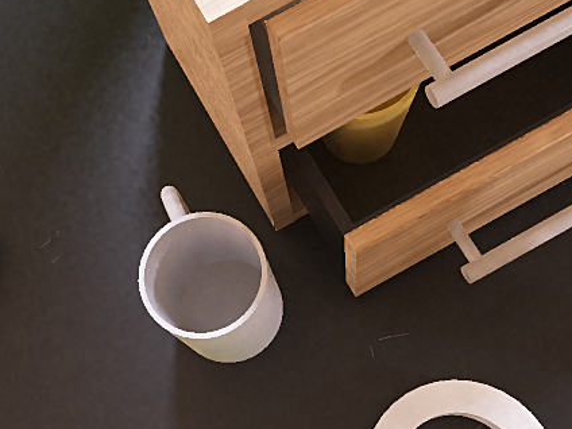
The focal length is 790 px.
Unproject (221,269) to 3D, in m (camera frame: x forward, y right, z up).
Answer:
(0.533, -0.044, -0.037)

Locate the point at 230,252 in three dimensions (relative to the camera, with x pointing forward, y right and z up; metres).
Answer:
(0.516, -0.037, -0.025)

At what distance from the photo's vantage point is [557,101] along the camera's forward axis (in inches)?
21.07

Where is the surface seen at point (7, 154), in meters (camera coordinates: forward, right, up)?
(0.578, -0.206, 0.044)

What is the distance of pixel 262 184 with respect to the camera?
1.491ft

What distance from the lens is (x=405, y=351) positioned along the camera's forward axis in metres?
0.509

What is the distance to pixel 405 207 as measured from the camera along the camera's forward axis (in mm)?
411

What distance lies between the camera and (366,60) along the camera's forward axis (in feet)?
1.172

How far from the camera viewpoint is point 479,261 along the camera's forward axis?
44.8 cm

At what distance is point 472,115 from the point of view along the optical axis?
21.16 inches

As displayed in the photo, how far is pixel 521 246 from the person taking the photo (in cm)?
44.9

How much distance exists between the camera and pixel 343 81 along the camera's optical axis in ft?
1.195
